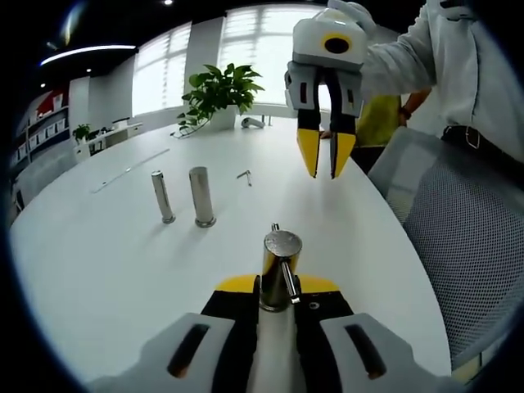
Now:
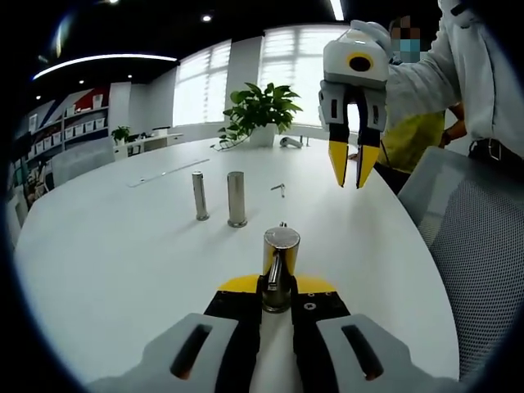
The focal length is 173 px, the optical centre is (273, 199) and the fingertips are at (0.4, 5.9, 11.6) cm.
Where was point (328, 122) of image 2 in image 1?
[297, 108]
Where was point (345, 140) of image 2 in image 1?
[316, 127]
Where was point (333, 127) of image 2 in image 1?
[303, 113]
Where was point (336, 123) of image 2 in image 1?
[306, 108]
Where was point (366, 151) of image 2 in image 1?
[341, 139]
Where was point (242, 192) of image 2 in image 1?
[207, 189]
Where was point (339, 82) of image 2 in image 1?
[310, 64]
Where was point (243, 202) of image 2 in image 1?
[209, 199]
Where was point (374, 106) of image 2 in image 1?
[348, 90]
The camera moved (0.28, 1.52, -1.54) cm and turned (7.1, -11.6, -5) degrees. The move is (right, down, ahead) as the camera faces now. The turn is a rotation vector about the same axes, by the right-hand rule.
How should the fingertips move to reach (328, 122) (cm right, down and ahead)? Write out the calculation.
Same point in image 1: (297, 108)
Lens distortion: too large to triangulate
Depth ≈ 17.3 cm
Right of the camera ≈ 6.1 cm
Down from the camera ≈ -8.7 cm
Offset = (right, down, depth) − fingertips = (6.1, -8.7, 17.3) − (0.4, 5.9, 11.6) = (5.7, -14.6, 5.7) cm
If I closed now, would that point be between the fingertips? no
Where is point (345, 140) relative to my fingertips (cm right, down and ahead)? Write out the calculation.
Same point in image 1: (316, 127)
Lens distortion: too large to triangulate
Depth ≈ 16.9 cm
Right of the camera ≈ 7.7 cm
Down from the camera ≈ -6.4 cm
Offset = (right, down, depth) − fingertips = (7.7, -6.4, 16.9) − (0.4, 5.9, 11.6) = (7.3, -12.3, 5.3) cm
If I closed now, would that point be between the fingertips? no
